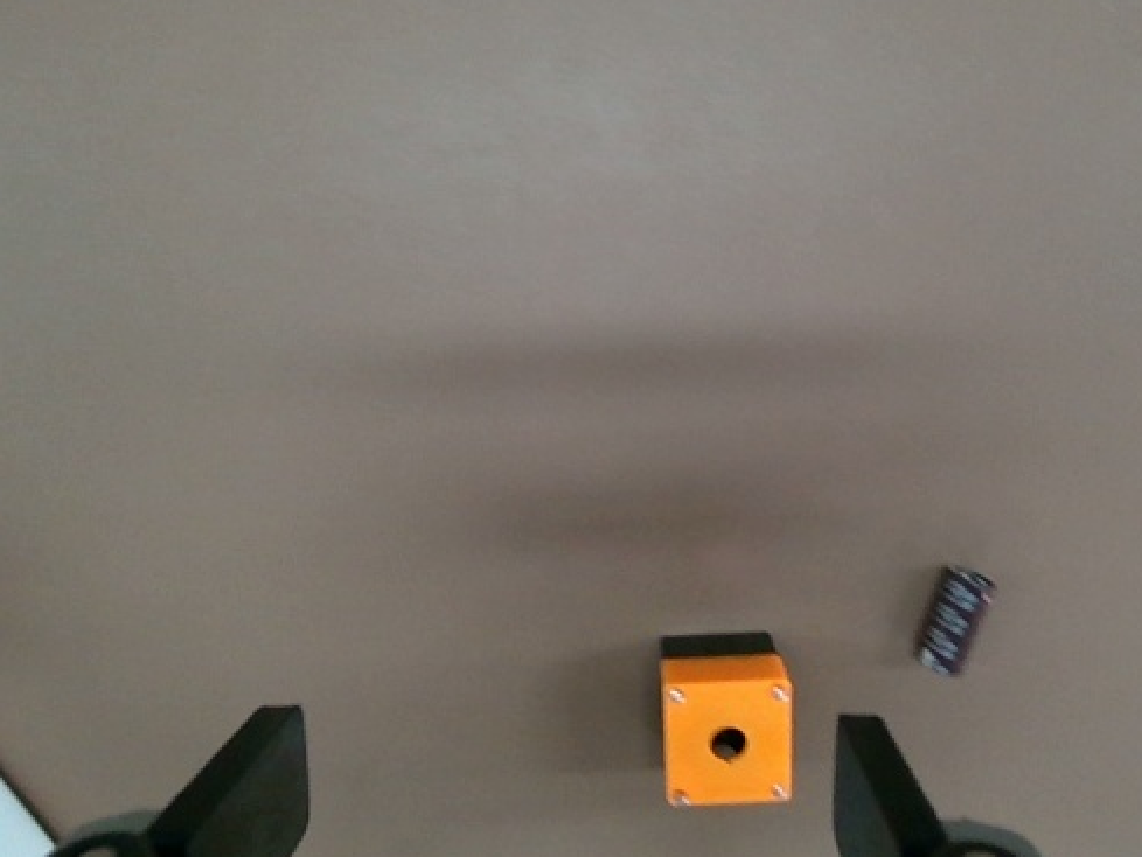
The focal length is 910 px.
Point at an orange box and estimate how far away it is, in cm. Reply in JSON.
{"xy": [727, 727], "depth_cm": 53.4}
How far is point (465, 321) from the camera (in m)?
0.527
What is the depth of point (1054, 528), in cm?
56.2
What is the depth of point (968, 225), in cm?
52.2
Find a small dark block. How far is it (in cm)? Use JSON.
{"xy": [954, 619], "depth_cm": 54.8}
